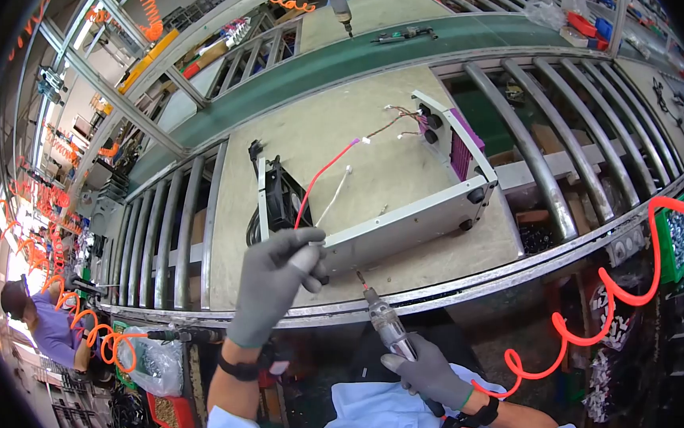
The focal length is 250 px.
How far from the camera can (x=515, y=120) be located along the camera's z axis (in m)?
0.468

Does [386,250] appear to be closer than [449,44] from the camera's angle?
Yes

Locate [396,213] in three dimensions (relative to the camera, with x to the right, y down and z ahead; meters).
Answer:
(0.069, -0.001, 0.308)

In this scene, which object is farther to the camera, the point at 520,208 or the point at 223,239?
the point at 520,208

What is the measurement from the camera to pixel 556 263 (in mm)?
315

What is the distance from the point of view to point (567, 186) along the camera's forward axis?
0.747 metres

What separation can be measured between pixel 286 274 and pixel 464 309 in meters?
1.021

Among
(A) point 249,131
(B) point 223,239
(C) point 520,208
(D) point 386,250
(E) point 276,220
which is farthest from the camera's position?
(C) point 520,208

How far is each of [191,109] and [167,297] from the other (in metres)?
0.980

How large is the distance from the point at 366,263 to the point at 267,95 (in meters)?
0.798

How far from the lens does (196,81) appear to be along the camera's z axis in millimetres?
1289

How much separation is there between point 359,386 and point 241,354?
0.309m

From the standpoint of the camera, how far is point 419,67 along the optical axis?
61.7cm

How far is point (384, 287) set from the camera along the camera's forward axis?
1.376 ft

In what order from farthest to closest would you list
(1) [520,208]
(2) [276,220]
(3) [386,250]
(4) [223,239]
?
(1) [520,208], (4) [223,239], (3) [386,250], (2) [276,220]

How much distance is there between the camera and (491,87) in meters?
0.528

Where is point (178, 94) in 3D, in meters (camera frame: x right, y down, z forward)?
(-1.244, -0.894, 1.381)

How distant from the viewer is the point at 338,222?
493 mm

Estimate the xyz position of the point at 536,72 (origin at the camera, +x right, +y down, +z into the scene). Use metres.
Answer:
(1.483, -1.087, 1.182)

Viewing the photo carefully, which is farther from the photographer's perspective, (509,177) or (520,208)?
(520,208)

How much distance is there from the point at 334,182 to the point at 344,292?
0.794 ft

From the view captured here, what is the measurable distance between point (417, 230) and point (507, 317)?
0.969 metres

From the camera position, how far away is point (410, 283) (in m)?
0.407
